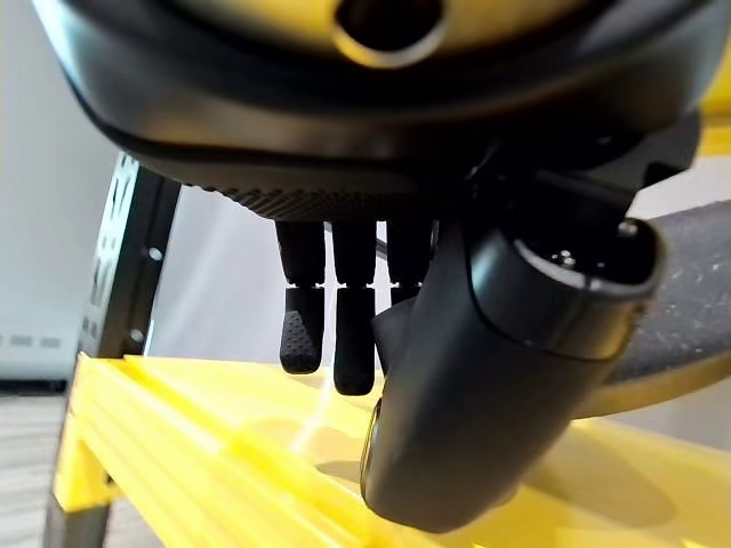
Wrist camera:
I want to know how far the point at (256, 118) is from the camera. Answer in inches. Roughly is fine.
About 2 inches.
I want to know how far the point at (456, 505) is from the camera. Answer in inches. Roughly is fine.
About 3 inches.
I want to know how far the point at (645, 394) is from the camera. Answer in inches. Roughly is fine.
About 4 inches.
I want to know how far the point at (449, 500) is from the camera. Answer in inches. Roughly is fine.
About 3 inches.
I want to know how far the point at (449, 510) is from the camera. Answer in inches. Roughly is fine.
About 3 inches.
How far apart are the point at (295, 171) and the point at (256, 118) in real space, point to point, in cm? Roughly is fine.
Just about 1 centimetre.
